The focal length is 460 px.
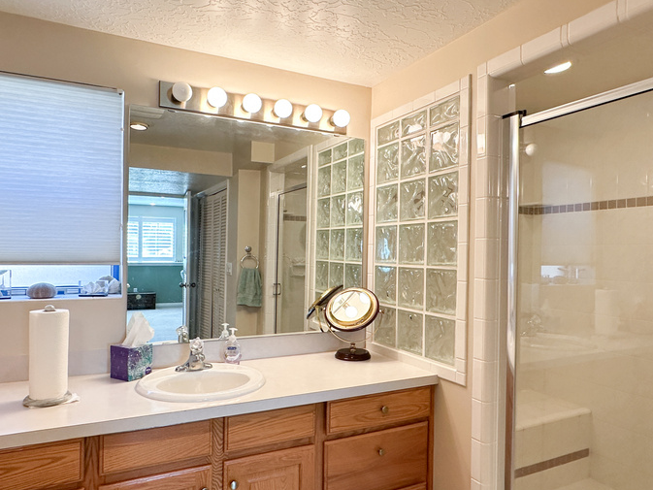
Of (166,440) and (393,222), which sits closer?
(166,440)

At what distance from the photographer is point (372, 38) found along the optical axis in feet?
6.64

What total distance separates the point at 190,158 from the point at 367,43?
97cm

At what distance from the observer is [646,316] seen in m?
2.30

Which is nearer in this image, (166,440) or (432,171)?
(166,440)

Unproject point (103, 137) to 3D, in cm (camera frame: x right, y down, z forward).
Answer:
(-97, -47, 204)

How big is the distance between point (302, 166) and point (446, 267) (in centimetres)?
95

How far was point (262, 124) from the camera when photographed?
2365 mm

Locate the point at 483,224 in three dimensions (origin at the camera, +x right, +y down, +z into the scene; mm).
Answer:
(628, -81, 1840)

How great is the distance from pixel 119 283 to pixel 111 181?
1.47ft

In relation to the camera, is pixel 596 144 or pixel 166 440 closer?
pixel 166 440

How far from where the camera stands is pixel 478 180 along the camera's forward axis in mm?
1874

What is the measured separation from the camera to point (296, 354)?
95.6 inches

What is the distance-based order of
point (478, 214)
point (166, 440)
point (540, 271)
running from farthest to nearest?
point (540, 271)
point (478, 214)
point (166, 440)

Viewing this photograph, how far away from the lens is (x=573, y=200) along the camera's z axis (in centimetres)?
236

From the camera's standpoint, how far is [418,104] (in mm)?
2218

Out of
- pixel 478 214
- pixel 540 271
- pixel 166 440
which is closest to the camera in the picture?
pixel 166 440

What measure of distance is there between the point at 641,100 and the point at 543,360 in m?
1.38

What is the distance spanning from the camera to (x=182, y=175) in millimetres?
2191

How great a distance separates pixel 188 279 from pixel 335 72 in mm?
1289

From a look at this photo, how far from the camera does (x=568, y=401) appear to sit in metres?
2.33

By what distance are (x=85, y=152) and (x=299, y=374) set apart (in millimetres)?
1332

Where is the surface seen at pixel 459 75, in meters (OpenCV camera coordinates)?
(0.58, -0.74, 2.01)
